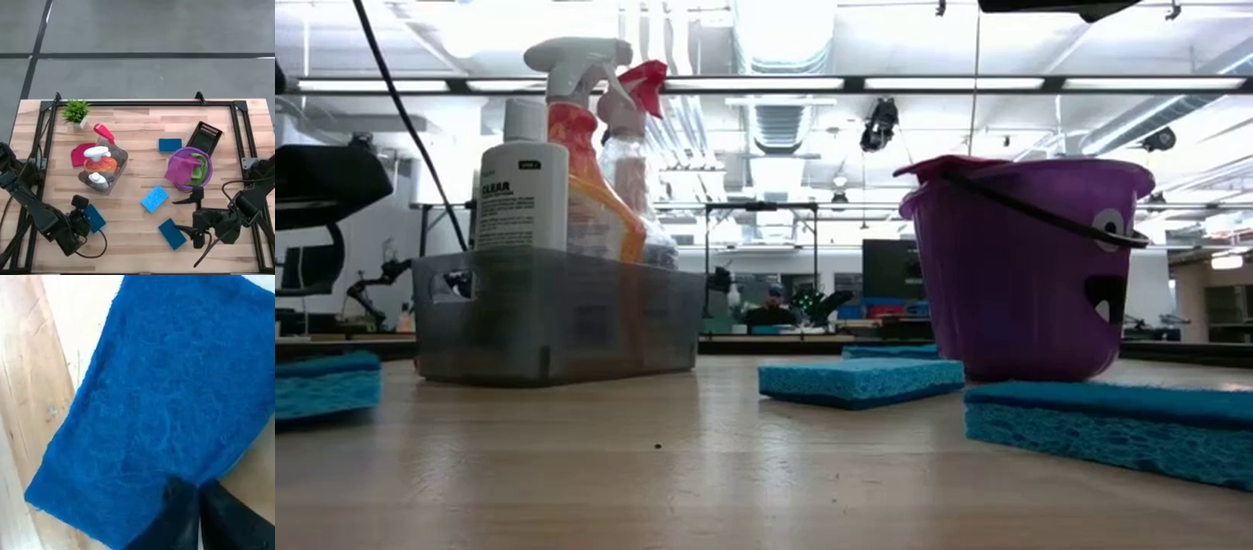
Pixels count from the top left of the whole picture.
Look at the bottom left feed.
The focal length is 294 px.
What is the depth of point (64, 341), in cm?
11.8
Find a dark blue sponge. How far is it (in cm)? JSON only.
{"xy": [178, 401], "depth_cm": 9.4}
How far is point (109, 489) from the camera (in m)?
0.104
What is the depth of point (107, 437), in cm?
10.3
